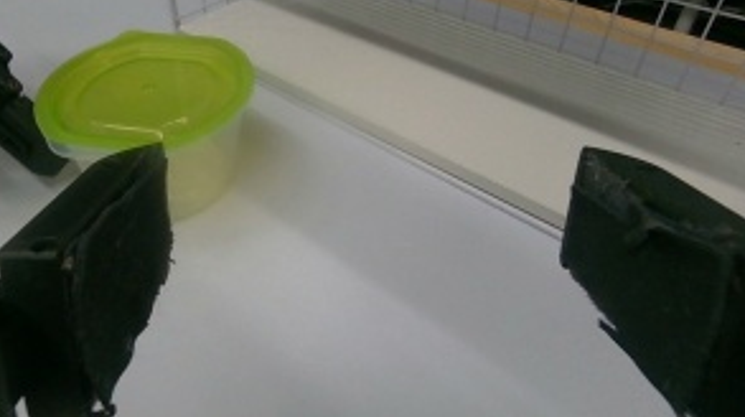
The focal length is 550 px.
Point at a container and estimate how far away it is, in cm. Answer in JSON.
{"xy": [156, 87], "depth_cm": 29.1}
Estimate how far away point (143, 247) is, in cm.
8.3
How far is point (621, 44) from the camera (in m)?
0.40
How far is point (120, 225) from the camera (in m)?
0.07
